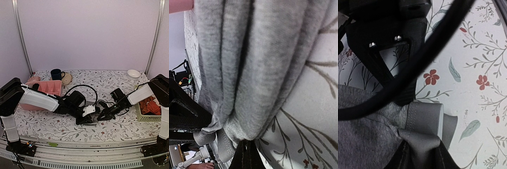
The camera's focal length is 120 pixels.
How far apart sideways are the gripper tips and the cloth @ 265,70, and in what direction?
0.6 cm to the right
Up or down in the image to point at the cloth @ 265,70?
up
